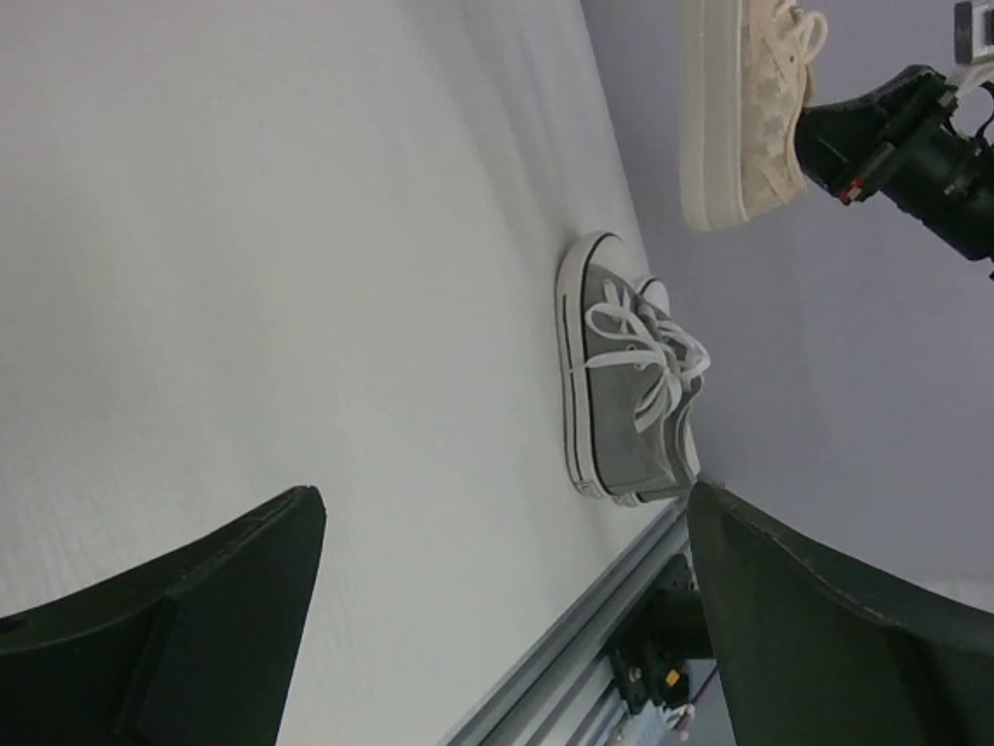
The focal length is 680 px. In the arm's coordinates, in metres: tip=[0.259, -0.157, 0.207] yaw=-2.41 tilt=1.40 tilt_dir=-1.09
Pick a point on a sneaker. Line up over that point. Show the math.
Sneaker: pixel (750, 47)
Where the gripper would land: (101, 581)
Error right in the image ≈ 0.244 m
Error up in the image ≈ 0.366 m
Image right, in the arm's axes = (cos(yaw), sin(yaw)) = (cos(-2.41), sin(-2.41)) = (-0.744, -0.668)
Image up, in the arm's axes = (-sin(yaw), cos(yaw)) = (0.668, -0.744)
Move = error right · image right + error up · image up = 0.244 · (-0.744, -0.668) + 0.366 · (0.668, -0.744) = (0.063, -0.435) m
Target = tip + move = (0.259, -0.157) + (0.063, -0.435) = (0.322, -0.592) m
Length of the move = √(0.063² + (-0.435)²) = 0.440 m
Lined up already (within 0.02 m)? 0.440 ≥ 0.02, so no
